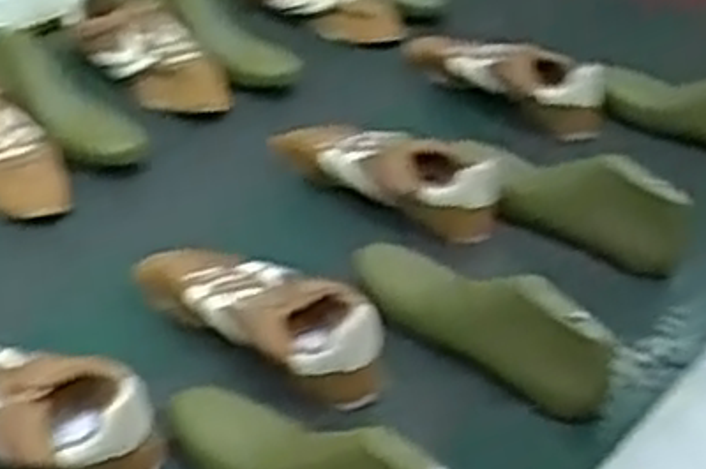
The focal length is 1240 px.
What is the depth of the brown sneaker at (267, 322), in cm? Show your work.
Edges: (141, 260), (379, 394)
Real size across the line of sight: about 23.0 cm
Apparent size = sqrt((379 - 141)^2 + (394 - 260)^2) = 273 px
Distance = focal length * real size / apparent size = 1240 * 23.0 / 273 = 104.5 cm
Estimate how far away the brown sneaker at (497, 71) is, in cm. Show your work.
Edges: (403, 48), (602, 109)
Real size across the line of sight: about 24.2 cm
Apparent size = sqrt((602 - 403)^2 + (109 - 48)^2) = 208 px
Distance = focal length * real size / apparent size = 1240 * 24.2 / 208 = 144.3 cm
